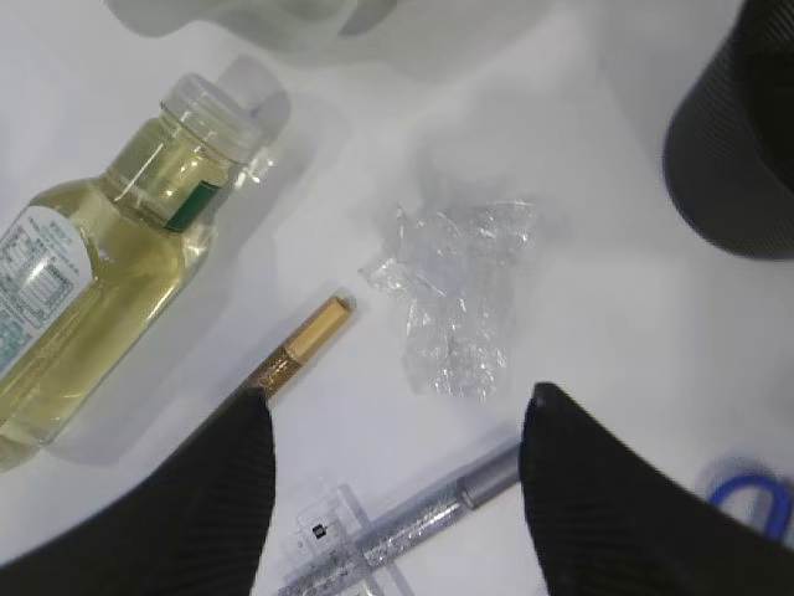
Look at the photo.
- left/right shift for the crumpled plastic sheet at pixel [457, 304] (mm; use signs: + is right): 31
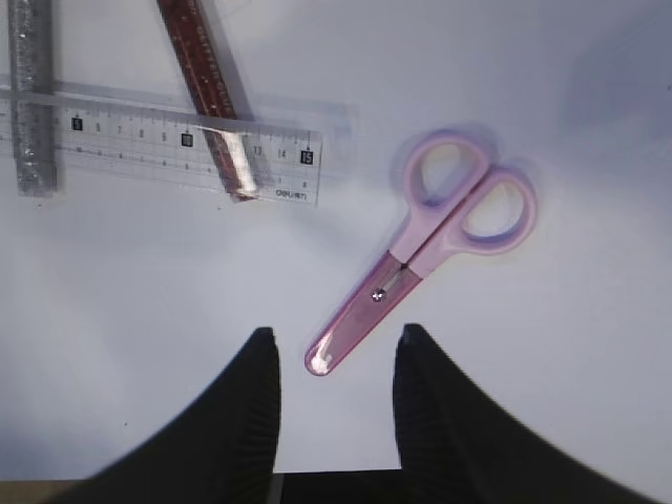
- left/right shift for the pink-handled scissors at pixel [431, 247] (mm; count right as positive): 40
